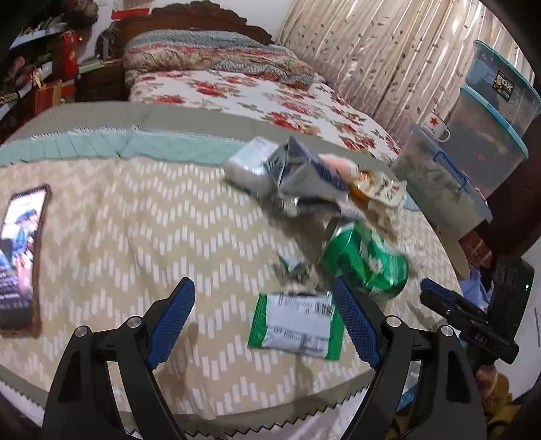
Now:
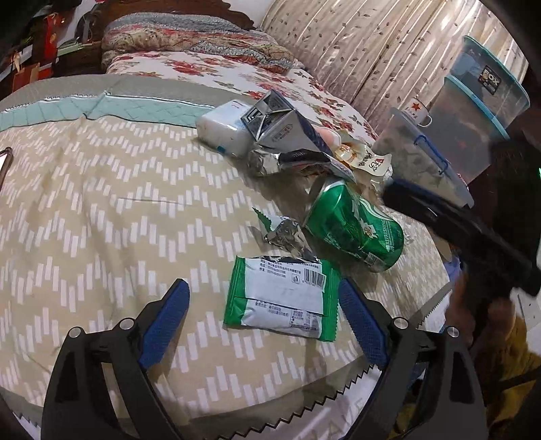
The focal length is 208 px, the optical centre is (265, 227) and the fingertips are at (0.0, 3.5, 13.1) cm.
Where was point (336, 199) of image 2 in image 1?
[346, 241]
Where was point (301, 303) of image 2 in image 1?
[311, 329]
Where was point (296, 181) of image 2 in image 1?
[315, 216]
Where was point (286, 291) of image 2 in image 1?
[299, 320]
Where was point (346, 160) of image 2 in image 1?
[363, 190]
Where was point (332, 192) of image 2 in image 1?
[343, 235]
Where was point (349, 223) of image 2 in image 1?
[356, 262]
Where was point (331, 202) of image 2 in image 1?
[341, 244]
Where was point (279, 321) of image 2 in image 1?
[292, 343]
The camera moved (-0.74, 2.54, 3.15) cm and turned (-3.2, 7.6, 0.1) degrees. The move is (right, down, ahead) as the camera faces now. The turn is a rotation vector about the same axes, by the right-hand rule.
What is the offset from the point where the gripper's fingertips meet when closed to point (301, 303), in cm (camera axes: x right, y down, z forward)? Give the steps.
In image 1: (311, 329)
Lens distortion: too large to triangulate
Estimated depth ≈ 13.6 cm
Right of the camera ≈ 2.5 cm
Down from the camera ≈ 5.2 cm
From the fingertips = (right, down, depth) - fingertips = (2.5, 5.2, 13.6) - (0.0, 3.5, 13.1) = (2.5, 1.7, 0.5) cm
If I closed now, would that point be between the fingertips? maybe
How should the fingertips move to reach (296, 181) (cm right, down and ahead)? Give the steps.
In image 1: (315, 216)
Lens distortion: small
Without the rotation = (315, 216) rotated by (3.2, -7.6, -0.1) degrees = (287, 205)
Parallax in y = 205 - 181 = 24 px
Pixels from centre = 205 - 227 = -22 px
Depth = (focal length × move down - pixels from centre × move ahead) / parallax = (208 × 2.54 - (-22) × 3.15) / 24 = (528.32 - (-69.3)) / 24 = 597.62 / 24 = 24.9 cm
Right of the camera ≈ 3.8 cm
Down from the camera ≈ -5.7 cm
From the fingertips = (right, down, depth) - fingertips = (3.8, -5.7, 24.9) - (0.0, 3.5, 13.1) = (3.8, -9.2, 11.8) cm
If I closed now, would that point be between the fingertips? no
